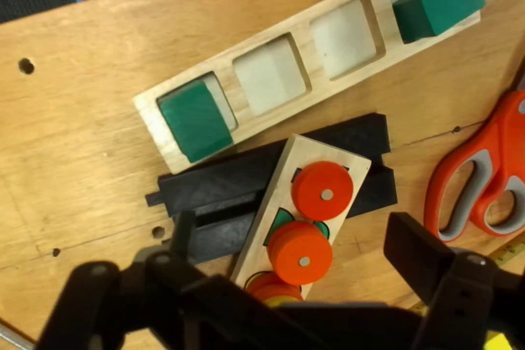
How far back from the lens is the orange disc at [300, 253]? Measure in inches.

8.4

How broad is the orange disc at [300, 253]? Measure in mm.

37

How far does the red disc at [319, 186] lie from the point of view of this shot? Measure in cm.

20.9

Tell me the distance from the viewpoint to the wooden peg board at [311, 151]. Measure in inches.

8.4

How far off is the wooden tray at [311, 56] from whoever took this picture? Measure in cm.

21.9

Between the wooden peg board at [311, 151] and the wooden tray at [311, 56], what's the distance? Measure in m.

0.059

